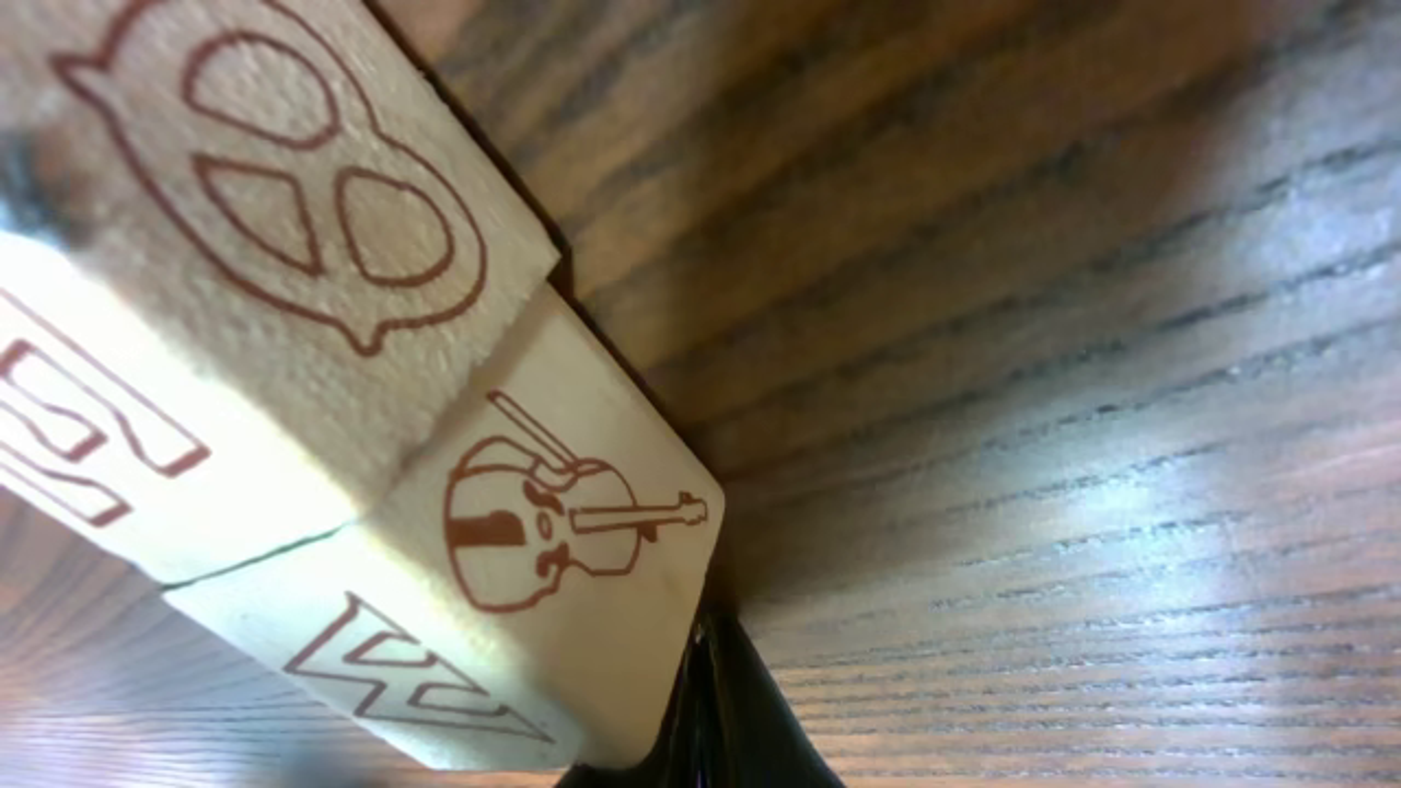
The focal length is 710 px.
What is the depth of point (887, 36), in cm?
4.6
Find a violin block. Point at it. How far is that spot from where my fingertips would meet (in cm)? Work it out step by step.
Where the fingertips would meet: pixel (692, 652), depth ≈ 9.5 cm
Violin block: pixel (473, 620), depth ≈ 4.9 cm
Ahead = object depth − fingertip depth = 4.9 − 9.5 = -4.6 cm
Right of the fingertips ≈ -1.5 cm
Down from the fingertips ≈ -1.9 cm
Distance = √(ahead² + right² + down²) = √((-4.6)² + (-1.5)² + (-1.9)²) = 5.2 cm
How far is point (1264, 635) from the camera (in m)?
0.073
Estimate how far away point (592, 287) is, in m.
0.065
